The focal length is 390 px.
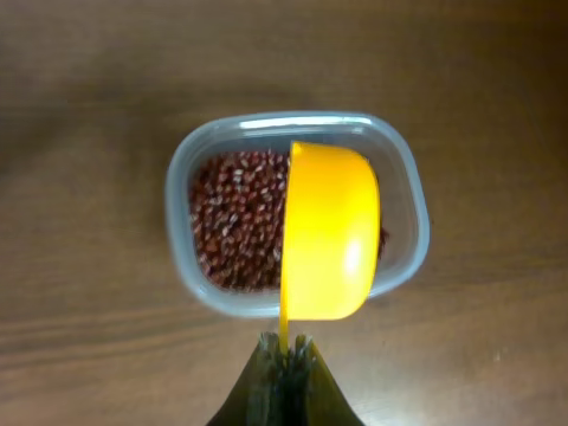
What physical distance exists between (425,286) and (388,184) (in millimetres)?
108

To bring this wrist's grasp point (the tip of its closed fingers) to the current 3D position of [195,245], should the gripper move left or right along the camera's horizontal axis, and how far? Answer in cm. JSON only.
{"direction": "left", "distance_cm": 5.4}

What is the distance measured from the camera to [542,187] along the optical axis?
0.389m

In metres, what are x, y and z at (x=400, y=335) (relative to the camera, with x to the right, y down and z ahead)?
(0.095, 0.100, 0.310)

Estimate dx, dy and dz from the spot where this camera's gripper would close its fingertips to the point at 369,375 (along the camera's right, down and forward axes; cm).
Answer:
(6.5, 9.2, 20.1)

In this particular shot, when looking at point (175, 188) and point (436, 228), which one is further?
point (436, 228)

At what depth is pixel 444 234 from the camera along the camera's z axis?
1.124 feet

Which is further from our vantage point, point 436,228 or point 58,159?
point 436,228

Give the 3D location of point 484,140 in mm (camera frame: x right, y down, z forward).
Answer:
(203, -74, 382)

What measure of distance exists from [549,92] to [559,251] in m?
0.183

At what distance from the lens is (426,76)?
14.94 inches

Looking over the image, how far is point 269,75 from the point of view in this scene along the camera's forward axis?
33.1 cm

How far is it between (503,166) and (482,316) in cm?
15.3

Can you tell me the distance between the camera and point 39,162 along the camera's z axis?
0.879ft

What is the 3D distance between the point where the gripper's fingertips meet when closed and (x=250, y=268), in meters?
0.153

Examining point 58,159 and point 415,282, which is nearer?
point 58,159

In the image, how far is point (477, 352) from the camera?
325mm

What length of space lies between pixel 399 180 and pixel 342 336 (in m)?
0.128

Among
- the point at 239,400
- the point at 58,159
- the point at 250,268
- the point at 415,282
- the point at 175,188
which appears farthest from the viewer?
the point at 415,282

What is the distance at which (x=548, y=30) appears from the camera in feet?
1.472

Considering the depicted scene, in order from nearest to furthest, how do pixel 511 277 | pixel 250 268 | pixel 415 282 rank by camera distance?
pixel 250 268, pixel 415 282, pixel 511 277

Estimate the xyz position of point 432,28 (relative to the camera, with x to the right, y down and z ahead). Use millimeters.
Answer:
(156, -193, 397)

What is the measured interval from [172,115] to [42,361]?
0.625 ft

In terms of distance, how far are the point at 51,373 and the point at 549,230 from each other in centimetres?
44.3

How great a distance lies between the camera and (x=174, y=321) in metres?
0.268

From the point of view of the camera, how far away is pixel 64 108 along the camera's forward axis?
0.920 ft

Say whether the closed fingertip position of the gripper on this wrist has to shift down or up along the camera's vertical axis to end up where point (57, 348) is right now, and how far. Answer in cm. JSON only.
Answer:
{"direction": "down", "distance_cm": 5.2}
